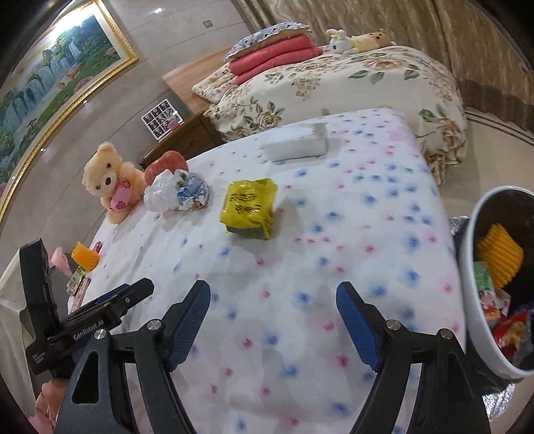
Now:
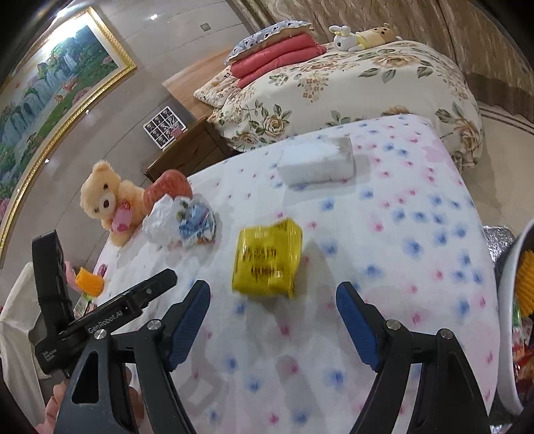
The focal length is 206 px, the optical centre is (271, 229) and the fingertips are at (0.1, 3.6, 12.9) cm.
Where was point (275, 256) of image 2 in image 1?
[255, 199]
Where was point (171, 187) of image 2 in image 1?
[171, 164]
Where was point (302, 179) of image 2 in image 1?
[283, 155]
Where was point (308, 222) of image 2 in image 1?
[284, 185]
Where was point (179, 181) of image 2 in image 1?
[178, 160]
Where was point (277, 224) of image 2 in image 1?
[258, 180]
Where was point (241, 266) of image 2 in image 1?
[228, 206]
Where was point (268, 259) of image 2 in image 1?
[249, 201]
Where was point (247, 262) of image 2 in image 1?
[233, 203]
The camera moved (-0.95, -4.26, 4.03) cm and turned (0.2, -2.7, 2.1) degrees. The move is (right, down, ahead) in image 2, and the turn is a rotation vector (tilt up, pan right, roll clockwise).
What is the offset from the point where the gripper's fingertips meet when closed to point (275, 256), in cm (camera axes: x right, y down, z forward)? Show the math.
In image 1: (255, 199)
Lens distortion: small
Corrected for the turn = (255, 199) rotated by (-0.2, 2.7, -2.1) degrees = (264, 200)
Disparity in y = 200 - 256 = -56 px
Pixels from centre = 200 - 229 = -29 px
Depth = (focal length * move down - pixels from centre * move ahead) / disparity = (206 * (-4.26) - (-29) * 4.03) / (-56) = (-877.56 - (-116.87)) / (-56) = -760.69 / (-56) = 13.6 cm
Right of the camera = (x - centre x) * depth / focal length = (275 - 271) * 13.6 / 206 = 0.3 cm
Down from the camera = (y - centre y) * depth / focal length = (256 - 229) * 13.6 / 206 = 1.8 cm
From the fingertips = (right, down, depth) - fingertips = (0.3, 1.8, 13.6) - (0.1, 3.6, 12.9) = (0.2, -1.8, 0.7) cm
If I closed now, would that point be between the fingertips? maybe
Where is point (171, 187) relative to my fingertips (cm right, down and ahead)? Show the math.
In image 1: (171, 164)
Lens distortion: too large to triangulate
Depth by eye ~ 30.0 cm
Right of the camera ~ -16.2 cm
Down from the camera ~ -6.8 cm
From the fingertips = (right, down, depth) - fingertips = (-16.2, -6.8, 30.0) - (0.1, 3.6, 12.9) = (-16.3, -10.4, 17.1) cm
If I closed now, would that point be between the fingertips? no
